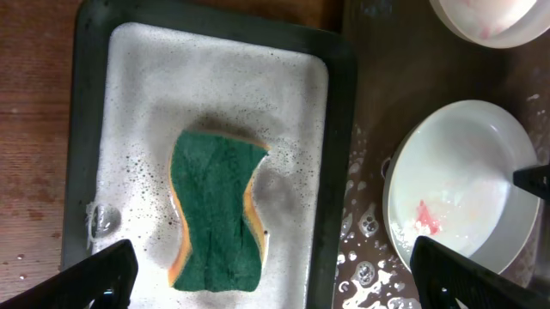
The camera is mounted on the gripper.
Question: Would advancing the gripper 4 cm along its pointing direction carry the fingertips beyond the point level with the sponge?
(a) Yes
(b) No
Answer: b

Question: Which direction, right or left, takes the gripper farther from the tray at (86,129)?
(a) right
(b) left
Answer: a

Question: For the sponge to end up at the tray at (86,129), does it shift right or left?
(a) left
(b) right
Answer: a

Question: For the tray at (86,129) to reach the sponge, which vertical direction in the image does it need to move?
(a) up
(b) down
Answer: b

